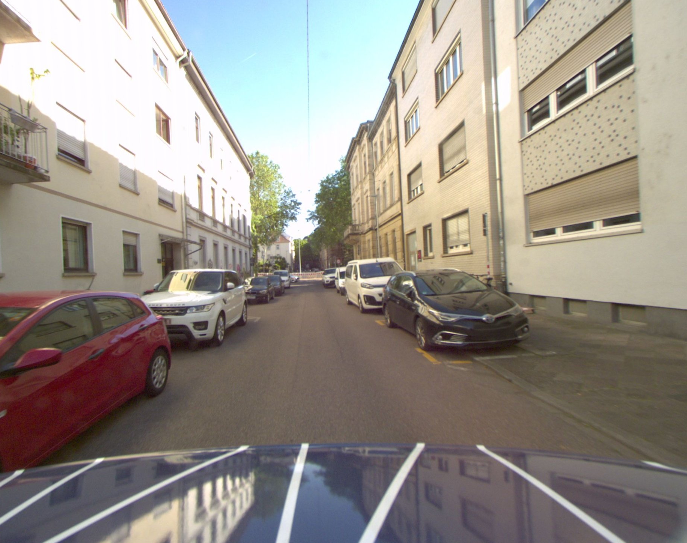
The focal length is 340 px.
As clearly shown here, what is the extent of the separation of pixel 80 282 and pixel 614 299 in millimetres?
12284

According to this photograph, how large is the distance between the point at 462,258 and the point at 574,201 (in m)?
4.99

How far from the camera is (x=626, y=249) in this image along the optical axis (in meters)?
6.92

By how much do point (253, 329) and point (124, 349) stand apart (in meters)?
6.54

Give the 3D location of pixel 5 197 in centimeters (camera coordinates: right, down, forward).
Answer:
(-692, -151, 622)

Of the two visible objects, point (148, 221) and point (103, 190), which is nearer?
point (103, 190)

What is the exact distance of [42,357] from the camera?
102 inches

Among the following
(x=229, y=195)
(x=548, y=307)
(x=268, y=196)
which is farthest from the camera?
(x=268, y=196)

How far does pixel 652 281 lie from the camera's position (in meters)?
6.50

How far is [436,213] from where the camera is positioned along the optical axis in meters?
15.3

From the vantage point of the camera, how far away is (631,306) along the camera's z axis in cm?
690

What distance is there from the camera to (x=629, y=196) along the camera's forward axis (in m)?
6.99

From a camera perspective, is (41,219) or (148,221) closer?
(41,219)

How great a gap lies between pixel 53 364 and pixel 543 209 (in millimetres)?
10191

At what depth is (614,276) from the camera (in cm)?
720

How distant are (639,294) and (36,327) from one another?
29.0 feet

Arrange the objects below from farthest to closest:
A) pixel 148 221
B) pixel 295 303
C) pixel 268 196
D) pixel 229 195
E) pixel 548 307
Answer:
pixel 268 196
pixel 229 195
pixel 295 303
pixel 148 221
pixel 548 307

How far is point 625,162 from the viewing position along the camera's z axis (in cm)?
687

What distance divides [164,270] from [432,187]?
1286 cm

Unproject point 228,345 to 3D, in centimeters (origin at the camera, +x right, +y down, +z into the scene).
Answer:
(-281, 177, 788)

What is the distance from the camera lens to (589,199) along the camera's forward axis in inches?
309

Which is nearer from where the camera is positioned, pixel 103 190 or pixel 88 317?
pixel 88 317

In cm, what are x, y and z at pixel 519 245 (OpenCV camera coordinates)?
(477, -73, 1014)
